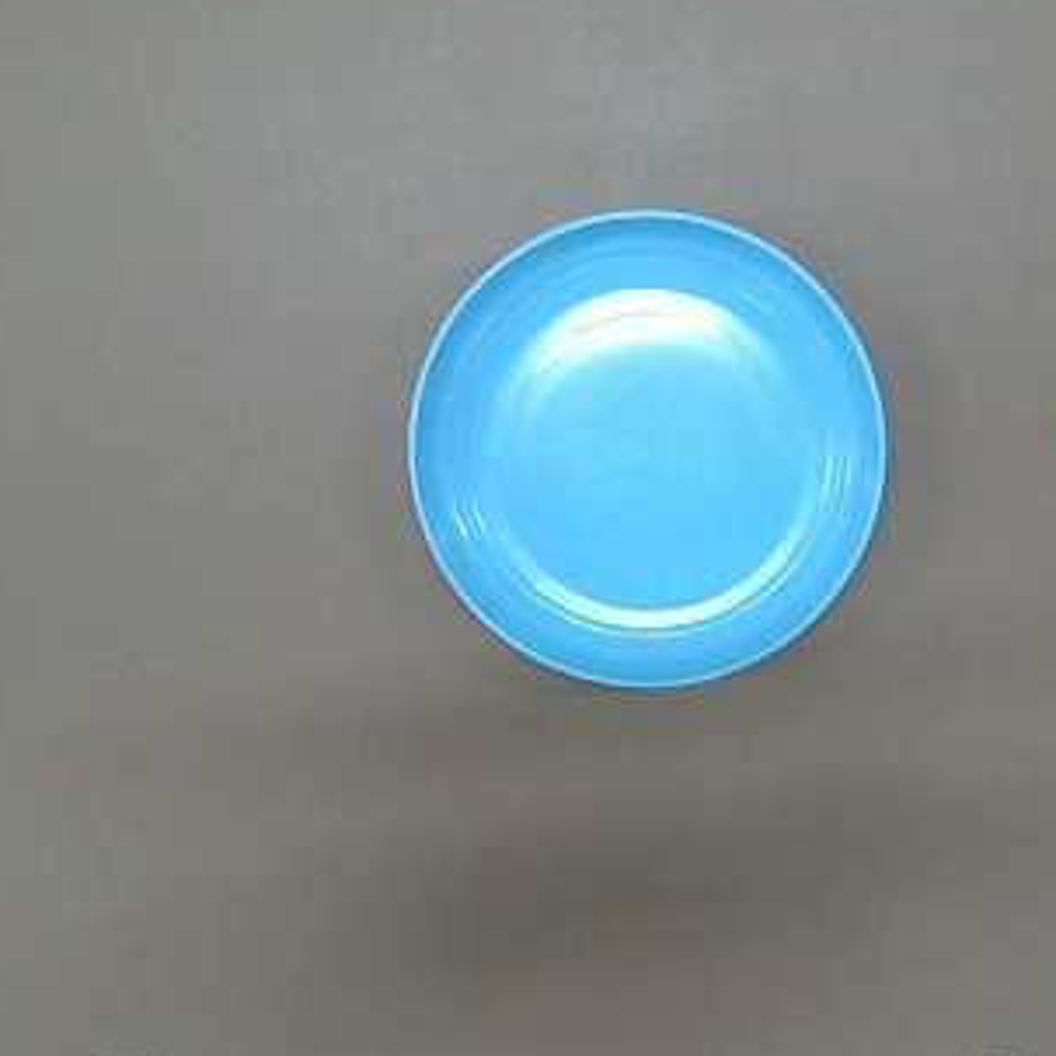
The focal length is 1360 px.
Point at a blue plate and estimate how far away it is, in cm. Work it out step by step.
Position in the image: (643, 430)
Edge pixels: (412, 449), (883, 449)
Apparent size = 883 - 412 = 471 px
Real size: about 19.6 cm
Depth = focal length * real size / apparent size = 1360 * 19.6 / 471 = 56.6 cm
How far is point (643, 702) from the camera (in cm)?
60.2
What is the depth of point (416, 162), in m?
0.562
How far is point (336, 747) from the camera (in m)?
0.603
